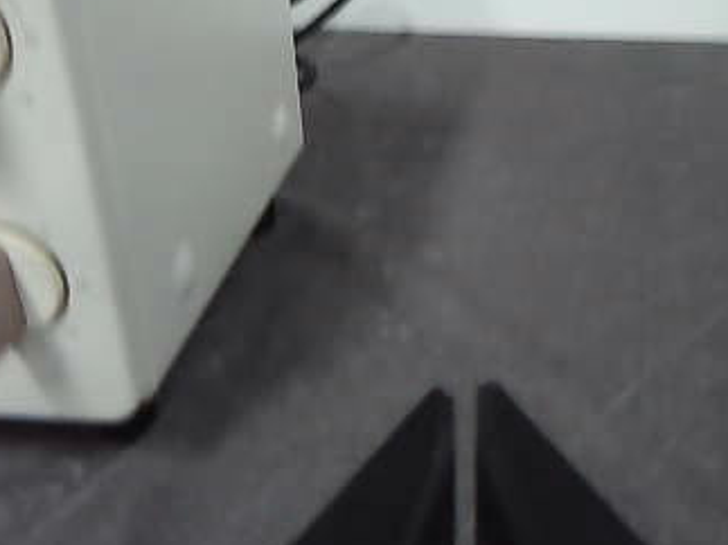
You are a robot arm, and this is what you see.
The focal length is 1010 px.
Seen from the camera, the spot at <661, 370> lies at a depth of 38 centimetres.
From the viewpoint of this photo, the spot at <602, 302> is 42 centimetres away.
In this image, the depth of the spot at <510, 467> is roughly 10 centimetres.
The z-distance from the camera to the spot at <600, 406> is 36 centimetres.
Relative to the camera, the spot at <50, 442> sits at a depth of 36 centimetres.
